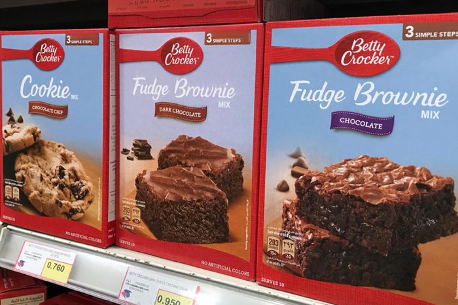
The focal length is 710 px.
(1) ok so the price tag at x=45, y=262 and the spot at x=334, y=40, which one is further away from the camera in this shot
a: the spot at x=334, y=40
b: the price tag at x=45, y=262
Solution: b
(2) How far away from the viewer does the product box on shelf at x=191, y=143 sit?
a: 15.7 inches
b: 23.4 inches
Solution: b
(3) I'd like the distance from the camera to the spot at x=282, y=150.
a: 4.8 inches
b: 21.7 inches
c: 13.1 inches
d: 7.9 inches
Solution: b
